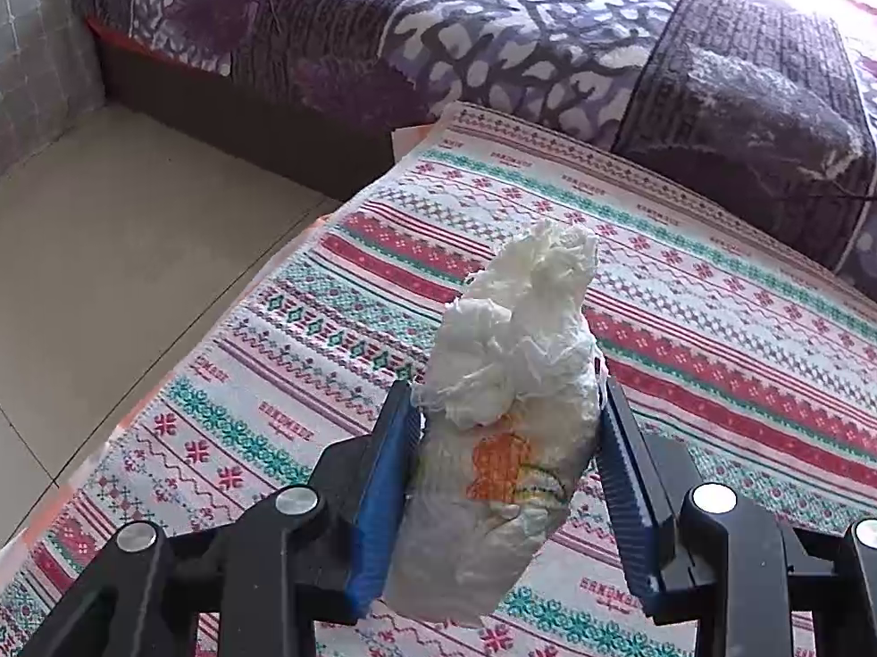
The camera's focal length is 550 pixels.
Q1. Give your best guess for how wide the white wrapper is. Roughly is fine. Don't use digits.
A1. Three centimetres.

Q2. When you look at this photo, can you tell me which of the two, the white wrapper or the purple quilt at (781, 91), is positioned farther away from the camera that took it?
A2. The purple quilt.

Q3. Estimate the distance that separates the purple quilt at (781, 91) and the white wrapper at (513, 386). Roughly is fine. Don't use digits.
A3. Fifty-four centimetres.

